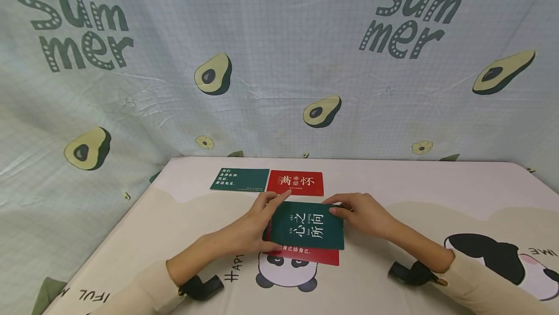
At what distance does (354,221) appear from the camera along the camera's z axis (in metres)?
0.362

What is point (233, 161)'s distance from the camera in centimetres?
62.1

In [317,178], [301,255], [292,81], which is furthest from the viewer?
[317,178]

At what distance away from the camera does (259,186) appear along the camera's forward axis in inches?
21.02

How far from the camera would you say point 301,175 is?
0.566 m

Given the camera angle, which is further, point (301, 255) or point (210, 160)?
point (210, 160)

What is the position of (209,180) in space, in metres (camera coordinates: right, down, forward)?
(-0.193, 0.066, 0.556)

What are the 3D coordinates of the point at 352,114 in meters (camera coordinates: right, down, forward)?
(0.175, -0.121, 0.520)

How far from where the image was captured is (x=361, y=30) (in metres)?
0.406

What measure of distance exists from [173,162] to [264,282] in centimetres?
45.3

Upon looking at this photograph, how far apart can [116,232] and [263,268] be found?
0.319 meters

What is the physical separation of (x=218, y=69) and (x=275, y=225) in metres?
0.398

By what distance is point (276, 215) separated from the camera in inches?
16.74

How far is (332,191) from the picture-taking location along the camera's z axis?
52.3 cm

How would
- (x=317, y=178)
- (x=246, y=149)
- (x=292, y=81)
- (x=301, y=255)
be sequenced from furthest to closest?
(x=246, y=149)
(x=317, y=178)
(x=292, y=81)
(x=301, y=255)

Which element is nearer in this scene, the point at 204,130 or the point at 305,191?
the point at 305,191

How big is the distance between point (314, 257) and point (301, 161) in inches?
11.83

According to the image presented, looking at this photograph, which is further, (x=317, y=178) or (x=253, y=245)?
(x=317, y=178)

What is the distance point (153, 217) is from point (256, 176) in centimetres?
25.5

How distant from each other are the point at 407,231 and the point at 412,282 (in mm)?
94

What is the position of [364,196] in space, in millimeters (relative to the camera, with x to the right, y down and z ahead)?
(151, 78, 381)

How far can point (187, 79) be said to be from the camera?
46.9 cm

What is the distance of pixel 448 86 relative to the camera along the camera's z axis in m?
0.463
